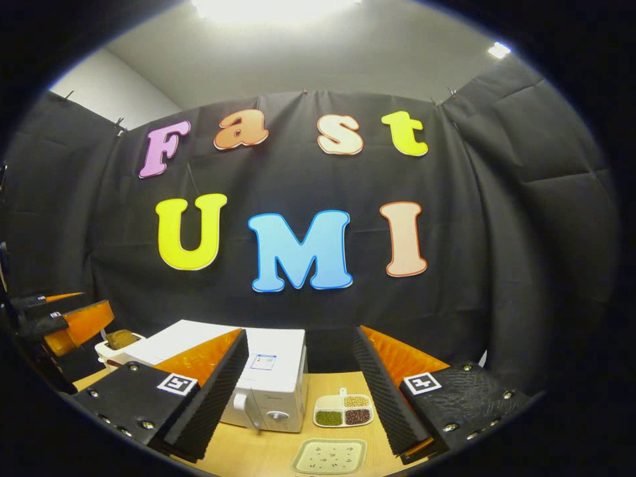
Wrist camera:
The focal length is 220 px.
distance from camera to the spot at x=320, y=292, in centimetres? Depth: 68.6 cm.
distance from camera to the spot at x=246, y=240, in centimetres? Depth: 69.1 cm.
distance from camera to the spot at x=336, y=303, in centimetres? Depth: 68.3 cm.
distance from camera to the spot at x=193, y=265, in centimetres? Depth: 66.4 cm.
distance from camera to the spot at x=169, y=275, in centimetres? Depth: 65.3 cm.
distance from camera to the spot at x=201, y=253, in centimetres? Depth: 67.1 cm.
